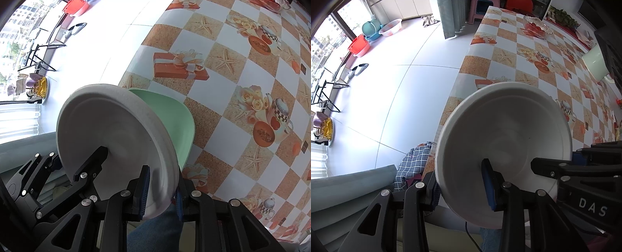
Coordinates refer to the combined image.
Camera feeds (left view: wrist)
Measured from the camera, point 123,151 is 136 mm away.
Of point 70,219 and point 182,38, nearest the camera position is point 70,219.
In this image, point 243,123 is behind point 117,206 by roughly 112 mm.
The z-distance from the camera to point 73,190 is 80 mm.
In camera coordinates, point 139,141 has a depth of 127 mm.
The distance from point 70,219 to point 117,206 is 31 mm.
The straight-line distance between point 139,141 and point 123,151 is 25 mm.
